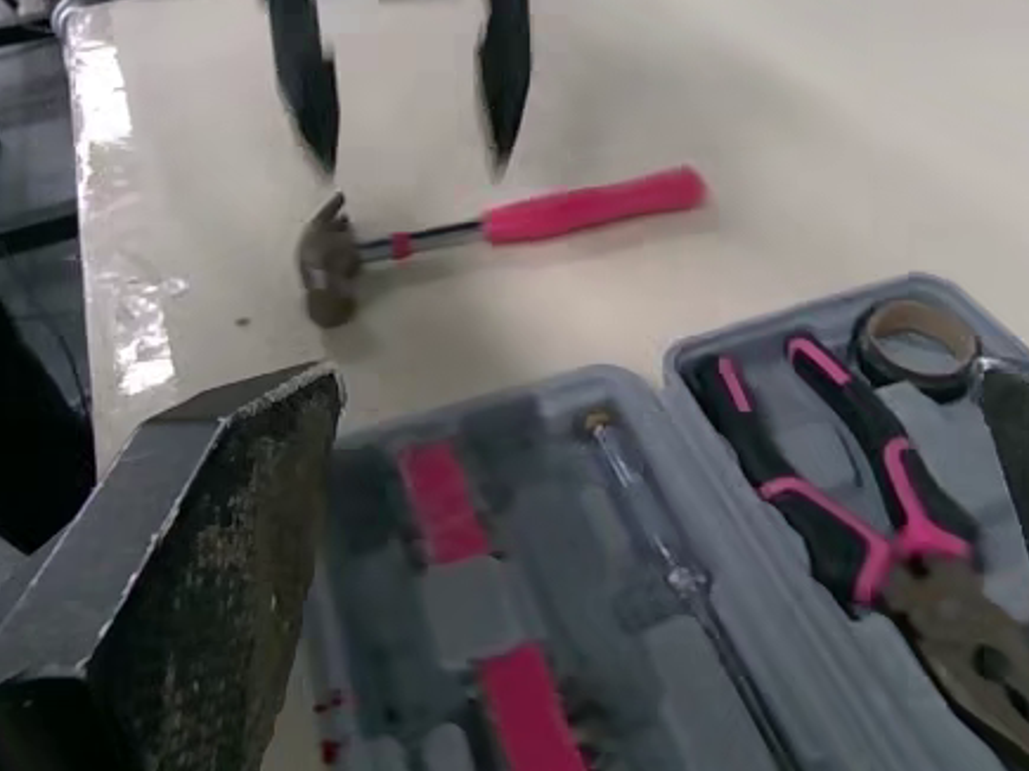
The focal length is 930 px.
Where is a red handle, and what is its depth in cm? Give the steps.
Pixel: (670, 192)
Endpoints: (483, 229), (703, 184)
Span in pixels = sqrt((703 - 483)^2 + (229 - 184)^2) = 225 px
Real span: about 9.9 cm
Depth = focal length * real span / span in pixels = 930 * 9.9 / 225 = 40.9 cm
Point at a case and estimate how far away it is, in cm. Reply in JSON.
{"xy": [597, 691], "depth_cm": 23.4}
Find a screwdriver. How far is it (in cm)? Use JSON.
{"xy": [654, 526], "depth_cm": 26.8}
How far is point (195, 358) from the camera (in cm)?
35.6
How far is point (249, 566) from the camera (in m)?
0.075
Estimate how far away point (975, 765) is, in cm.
21.2
